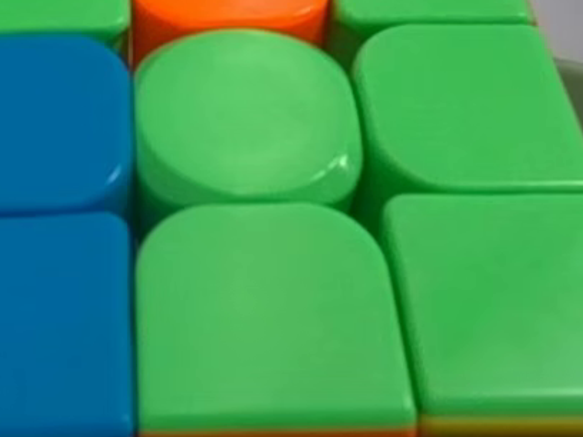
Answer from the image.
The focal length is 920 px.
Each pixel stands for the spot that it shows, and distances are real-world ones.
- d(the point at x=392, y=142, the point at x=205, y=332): 1.0 in.
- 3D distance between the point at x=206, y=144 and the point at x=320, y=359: 0.8 in.
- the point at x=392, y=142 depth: 3.2 in.
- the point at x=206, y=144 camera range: 3.0 in.
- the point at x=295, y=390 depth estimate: 2.6 in.
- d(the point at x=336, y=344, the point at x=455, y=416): 0.4 in.
